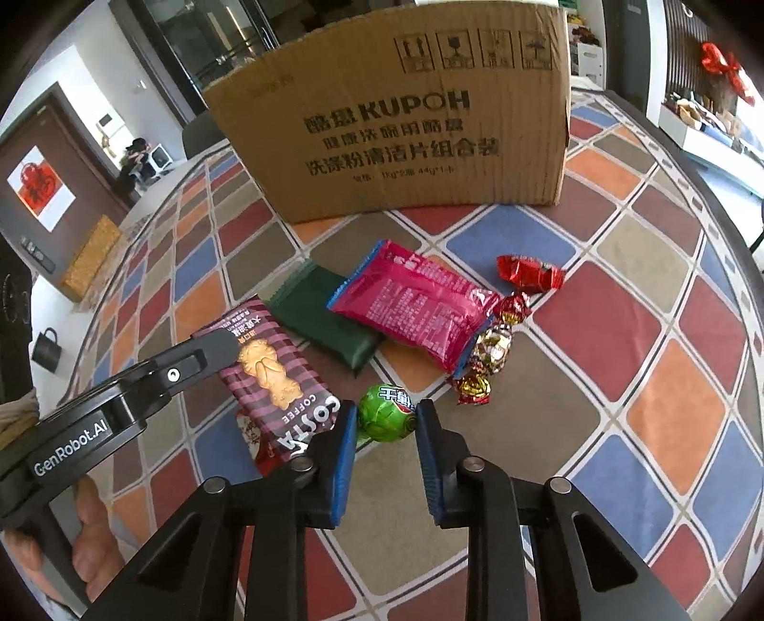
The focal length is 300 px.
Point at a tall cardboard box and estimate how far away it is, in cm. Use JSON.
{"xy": [406, 120], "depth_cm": 14.3}
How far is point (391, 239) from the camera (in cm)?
20.4
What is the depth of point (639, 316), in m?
0.126
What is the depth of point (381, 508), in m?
0.123
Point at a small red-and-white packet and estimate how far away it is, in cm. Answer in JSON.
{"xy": [253, 440], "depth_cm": 13.5}
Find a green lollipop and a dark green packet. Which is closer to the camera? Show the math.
Green lollipop: at (387, 413), depth ≈ 10.8 cm
Dark green packet: at (325, 325), depth ≈ 16.8 cm
Comparison: 10.8 < 16.8
Closer: green lollipop
